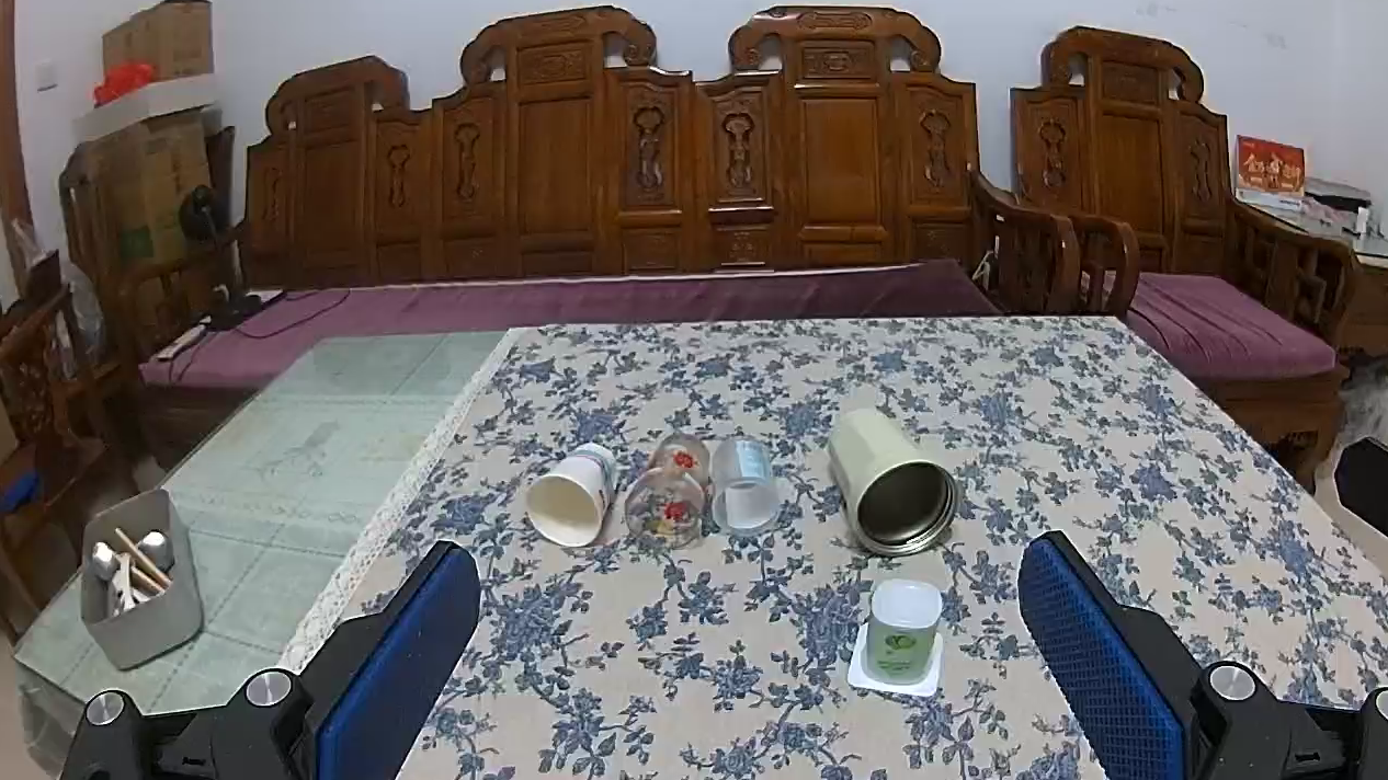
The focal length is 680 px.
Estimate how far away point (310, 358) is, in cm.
94.5
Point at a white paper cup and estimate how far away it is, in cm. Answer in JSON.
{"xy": [572, 496], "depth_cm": 54.9}
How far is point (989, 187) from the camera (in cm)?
147.6
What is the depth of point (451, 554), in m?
0.105
